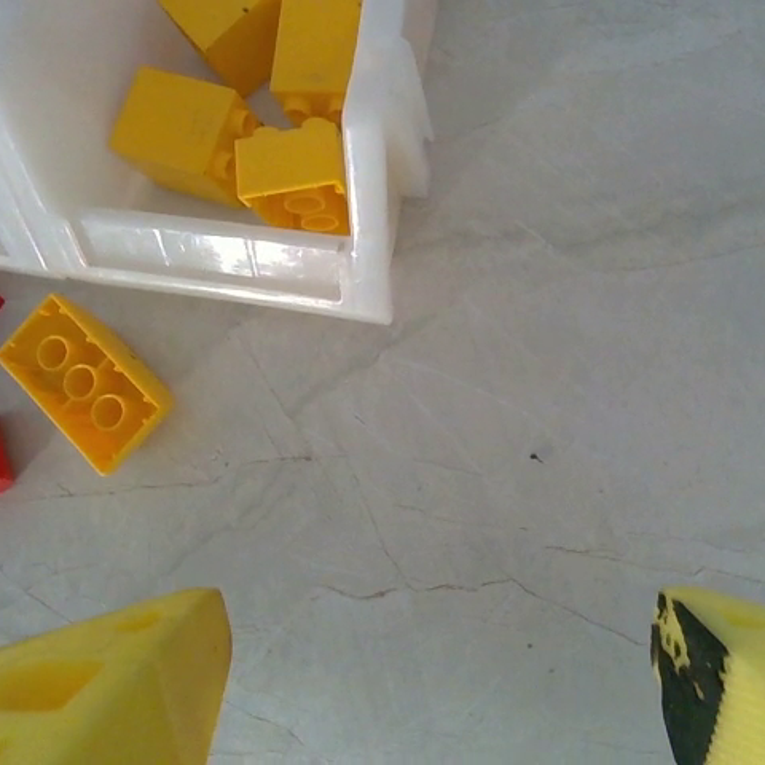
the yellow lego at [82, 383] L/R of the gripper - Left
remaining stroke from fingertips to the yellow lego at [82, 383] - 0.13 meters
